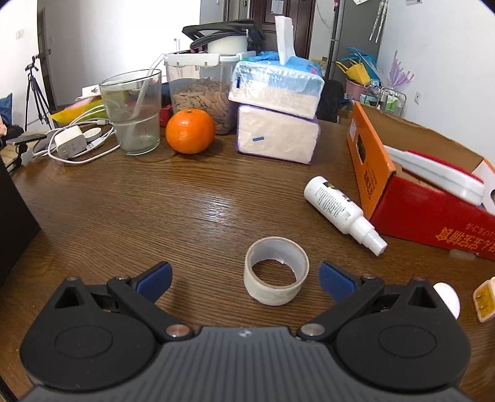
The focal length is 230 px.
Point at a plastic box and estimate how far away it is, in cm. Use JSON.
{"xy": [198, 79], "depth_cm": 28.3}
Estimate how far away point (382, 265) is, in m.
0.184
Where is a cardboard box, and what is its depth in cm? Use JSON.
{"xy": [402, 207], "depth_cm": 18.0}
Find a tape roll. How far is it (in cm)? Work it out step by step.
Position in the image: (281, 249)
Edges: (258, 301), (289, 239)
Apparent size = √((289 - 258)² + (301 - 239)²) = 69 px
Real size ≈ 5.0 cm
Distance = focal length × real size / apparent size = 230 × 5.0 / 69 = 16.7 cm
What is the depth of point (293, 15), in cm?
310.7
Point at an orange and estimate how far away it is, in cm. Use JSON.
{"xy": [189, 131], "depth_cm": 26.7}
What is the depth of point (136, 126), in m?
0.272
